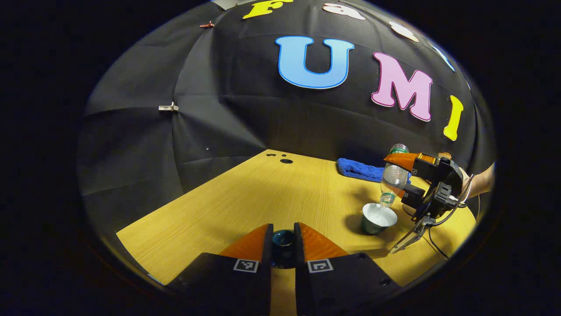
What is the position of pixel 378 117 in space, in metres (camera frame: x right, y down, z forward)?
(0.424, -0.214, 0.472)

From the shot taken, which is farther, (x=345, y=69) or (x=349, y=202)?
(x=345, y=69)

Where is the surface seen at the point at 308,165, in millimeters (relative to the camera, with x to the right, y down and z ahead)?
(124, 19, 604)

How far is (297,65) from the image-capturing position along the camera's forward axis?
455 mm

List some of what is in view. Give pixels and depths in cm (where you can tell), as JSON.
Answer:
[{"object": "wooden table", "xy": [245, 197], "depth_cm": 31.7}, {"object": "teacup lid", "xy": [283, 241]}, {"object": "water bottle", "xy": [393, 178]}, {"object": "blue cloth", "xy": [359, 170], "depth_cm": 52.4}]

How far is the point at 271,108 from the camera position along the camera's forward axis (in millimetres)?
605

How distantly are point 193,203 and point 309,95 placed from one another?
0.591m

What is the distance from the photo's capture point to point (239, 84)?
568 millimetres

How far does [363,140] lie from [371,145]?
50 millimetres

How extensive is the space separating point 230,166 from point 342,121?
625 mm

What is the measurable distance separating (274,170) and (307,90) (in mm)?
396

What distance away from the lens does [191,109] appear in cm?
53.2

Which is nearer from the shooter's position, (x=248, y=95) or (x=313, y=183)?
(x=313, y=183)

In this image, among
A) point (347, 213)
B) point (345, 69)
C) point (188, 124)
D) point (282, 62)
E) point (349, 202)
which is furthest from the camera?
point (188, 124)

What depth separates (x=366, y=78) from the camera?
1.308ft

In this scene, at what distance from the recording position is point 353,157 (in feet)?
2.027

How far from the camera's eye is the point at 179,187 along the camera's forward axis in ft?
1.870

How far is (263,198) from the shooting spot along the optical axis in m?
0.324
